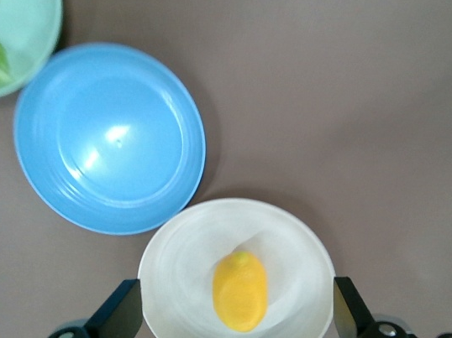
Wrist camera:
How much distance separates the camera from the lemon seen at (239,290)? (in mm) ~325 millimeters
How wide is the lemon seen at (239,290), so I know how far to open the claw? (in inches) ~2.3 inches
